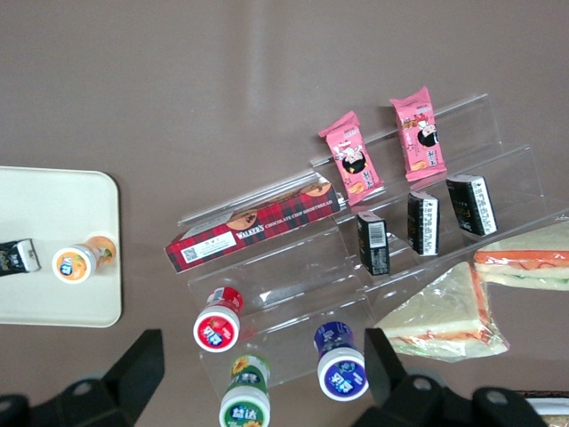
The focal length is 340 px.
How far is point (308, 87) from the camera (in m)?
0.53
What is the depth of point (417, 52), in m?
0.52
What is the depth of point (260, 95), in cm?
53.2
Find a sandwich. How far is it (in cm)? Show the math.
Position in the image: (443, 324)
Edge pixels: (420, 291), (467, 358)
Size in pixels = √((467 − 420)² + (358 − 291)²) = 82 px
Actual size ≈ 9.2 cm
Distance = focal length × actual size ÷ size in pixels = 340 × 9.2 ÷ 82 = 38.1 cm
